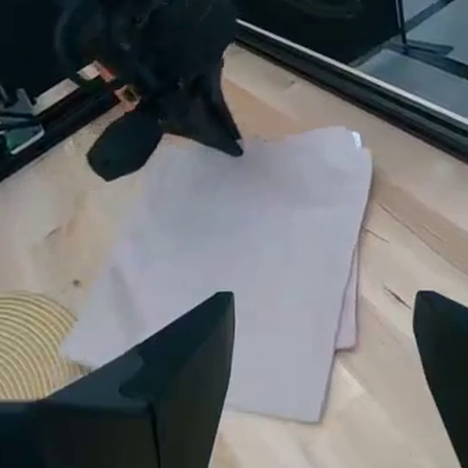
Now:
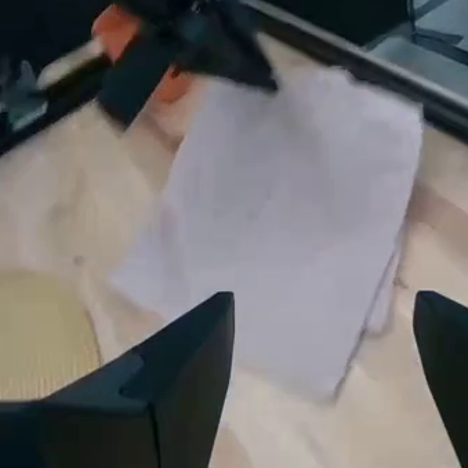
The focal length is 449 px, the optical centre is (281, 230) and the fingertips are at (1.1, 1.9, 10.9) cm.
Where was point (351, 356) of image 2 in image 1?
[334, 373]
